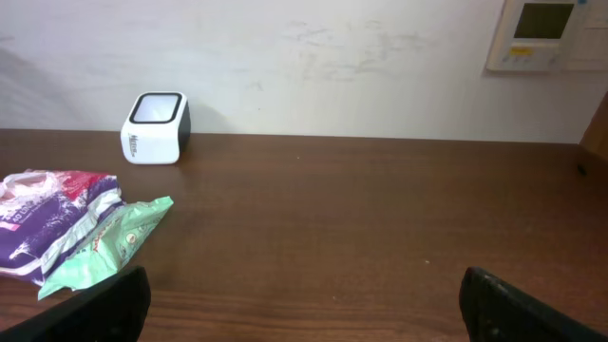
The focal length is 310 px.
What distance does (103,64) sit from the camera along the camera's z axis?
56.9cm

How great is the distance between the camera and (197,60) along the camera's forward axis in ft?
1.849

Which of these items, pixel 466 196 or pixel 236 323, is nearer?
pixel 236 323

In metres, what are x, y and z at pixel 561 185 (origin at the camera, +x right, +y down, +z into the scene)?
(0.418, 0.026, 0.490)

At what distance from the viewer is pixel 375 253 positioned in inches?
13.60

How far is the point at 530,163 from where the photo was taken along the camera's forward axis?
554mm

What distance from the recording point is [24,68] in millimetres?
575

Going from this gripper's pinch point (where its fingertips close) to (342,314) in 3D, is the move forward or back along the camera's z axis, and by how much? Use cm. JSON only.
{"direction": "forward", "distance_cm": 18.1}

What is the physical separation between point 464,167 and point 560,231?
0.171 metres

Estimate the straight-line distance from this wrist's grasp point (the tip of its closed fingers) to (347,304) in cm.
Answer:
21.6

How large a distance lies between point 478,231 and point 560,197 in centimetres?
18.7

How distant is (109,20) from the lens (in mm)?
532

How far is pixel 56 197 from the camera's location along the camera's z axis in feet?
1.028

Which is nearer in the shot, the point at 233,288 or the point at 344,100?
the point at 233,288

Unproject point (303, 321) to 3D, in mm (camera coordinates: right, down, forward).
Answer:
(2, 133, 269)

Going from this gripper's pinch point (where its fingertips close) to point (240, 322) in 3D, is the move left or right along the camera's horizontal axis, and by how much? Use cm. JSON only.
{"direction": "left", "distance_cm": 5.2}

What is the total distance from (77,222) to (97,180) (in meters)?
0.054

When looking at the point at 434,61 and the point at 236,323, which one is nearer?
the point at 236,323

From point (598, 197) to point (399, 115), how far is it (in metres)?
0.331

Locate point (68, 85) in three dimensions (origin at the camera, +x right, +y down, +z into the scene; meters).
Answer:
(-0.448, -0.164, 0.589)

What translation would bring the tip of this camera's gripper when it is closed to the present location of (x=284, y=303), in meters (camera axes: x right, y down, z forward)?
(-0.015, 0.089, 0.190)

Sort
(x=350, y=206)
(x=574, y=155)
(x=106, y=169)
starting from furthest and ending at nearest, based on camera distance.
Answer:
1. (x=574, y=155)
2. (x=106, y=169)
3. (x=350, y=206)

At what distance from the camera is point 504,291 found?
0.247 feet

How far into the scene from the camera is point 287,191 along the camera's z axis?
0.451 m

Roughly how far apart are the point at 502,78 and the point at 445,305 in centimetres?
47.7

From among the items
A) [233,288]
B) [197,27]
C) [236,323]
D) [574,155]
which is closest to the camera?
[236,323]

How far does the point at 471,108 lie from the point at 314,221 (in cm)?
42.5
